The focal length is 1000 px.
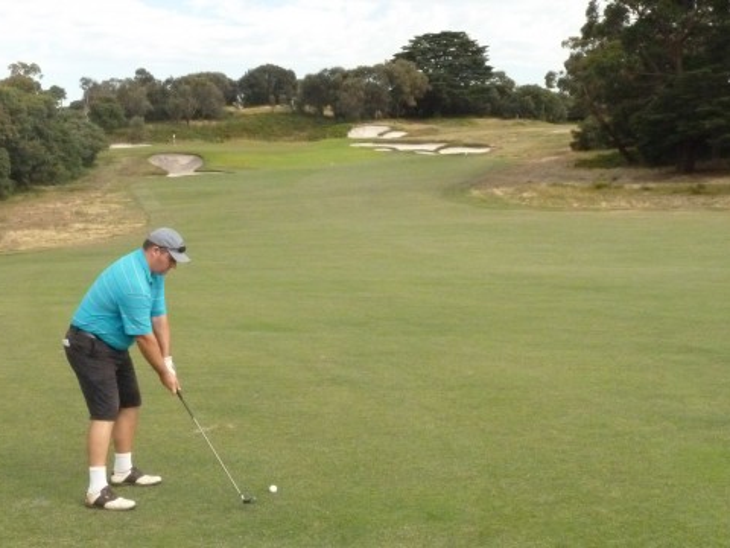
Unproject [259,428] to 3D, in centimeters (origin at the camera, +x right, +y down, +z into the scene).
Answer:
(-95, 139, 893)

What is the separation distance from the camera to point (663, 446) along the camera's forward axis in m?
8.13

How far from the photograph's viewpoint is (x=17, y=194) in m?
48.4

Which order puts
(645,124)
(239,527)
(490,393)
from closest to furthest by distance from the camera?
(239,527) → (490,393) → (645,124)

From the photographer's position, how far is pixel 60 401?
10.2m

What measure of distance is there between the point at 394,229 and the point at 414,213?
520cm

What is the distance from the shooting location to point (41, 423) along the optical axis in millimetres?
9268

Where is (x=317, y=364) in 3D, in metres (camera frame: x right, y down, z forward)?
(-0.57, 1.07, 11.71)

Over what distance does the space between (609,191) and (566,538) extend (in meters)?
33.9

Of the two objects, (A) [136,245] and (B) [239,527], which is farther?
(A) [136,245]

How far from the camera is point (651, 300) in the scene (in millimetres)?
16006

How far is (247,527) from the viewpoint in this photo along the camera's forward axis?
6.49 metres

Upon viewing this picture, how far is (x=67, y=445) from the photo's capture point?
28.1ft

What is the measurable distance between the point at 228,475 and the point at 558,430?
310 centimetres

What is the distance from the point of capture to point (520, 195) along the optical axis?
128ft

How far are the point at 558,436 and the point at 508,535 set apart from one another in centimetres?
230

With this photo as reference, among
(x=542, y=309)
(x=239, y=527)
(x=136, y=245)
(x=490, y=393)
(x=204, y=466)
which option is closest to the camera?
(x=239, y=527)

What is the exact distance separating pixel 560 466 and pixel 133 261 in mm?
3554

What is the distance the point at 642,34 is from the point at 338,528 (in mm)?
39701

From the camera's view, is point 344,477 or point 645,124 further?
point 645,124

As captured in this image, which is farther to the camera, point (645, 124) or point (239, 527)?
point (645, 124)

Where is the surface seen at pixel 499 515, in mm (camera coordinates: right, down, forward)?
(891, 1599, 6646)

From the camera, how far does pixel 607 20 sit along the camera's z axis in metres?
44.5
